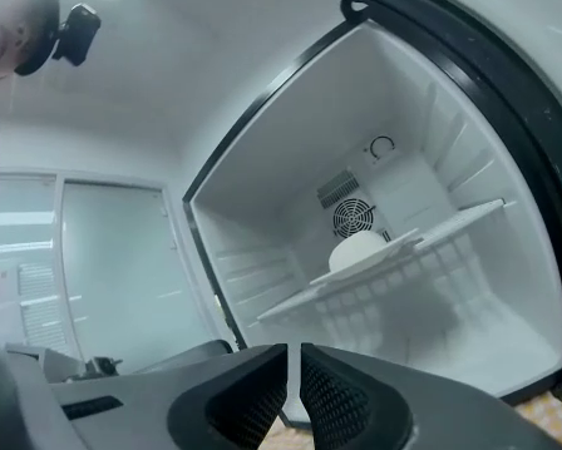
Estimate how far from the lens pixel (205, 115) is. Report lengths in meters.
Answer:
1.592 m
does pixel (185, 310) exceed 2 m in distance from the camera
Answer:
nope
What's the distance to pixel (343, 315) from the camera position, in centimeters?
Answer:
37.0 cm
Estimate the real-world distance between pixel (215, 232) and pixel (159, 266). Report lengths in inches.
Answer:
51.9 in
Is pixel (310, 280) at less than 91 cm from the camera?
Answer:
yep
